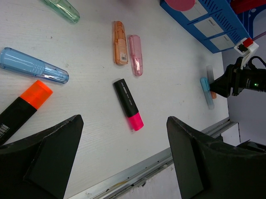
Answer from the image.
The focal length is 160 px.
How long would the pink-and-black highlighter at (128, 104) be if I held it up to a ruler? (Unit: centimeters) approximately 10.4 cm
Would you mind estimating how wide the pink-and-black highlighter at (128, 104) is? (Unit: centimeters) approximately 2.7 cm
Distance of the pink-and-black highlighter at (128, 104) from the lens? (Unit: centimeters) approximately 31.2 cm
